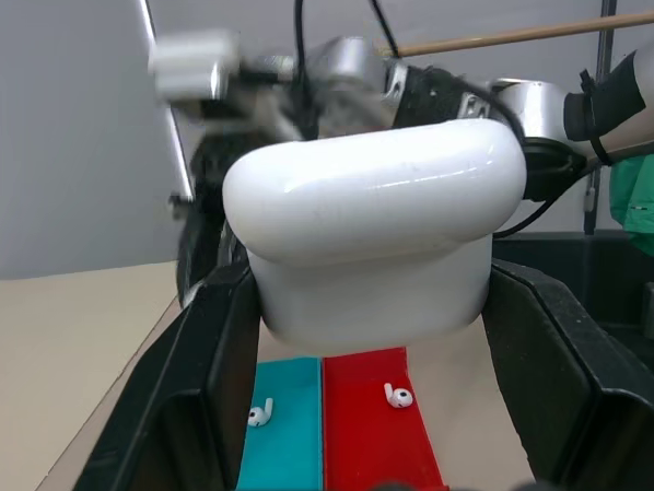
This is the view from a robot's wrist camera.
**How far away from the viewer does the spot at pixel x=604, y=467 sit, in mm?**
~62 mm

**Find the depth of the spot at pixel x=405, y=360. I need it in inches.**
~14.0 in

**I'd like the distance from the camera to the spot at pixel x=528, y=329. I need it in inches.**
~2.9 in

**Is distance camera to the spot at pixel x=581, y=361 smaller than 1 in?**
no

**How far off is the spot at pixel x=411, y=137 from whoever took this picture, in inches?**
~2.9 in

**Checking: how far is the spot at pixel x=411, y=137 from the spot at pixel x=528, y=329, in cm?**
~3.9 cm

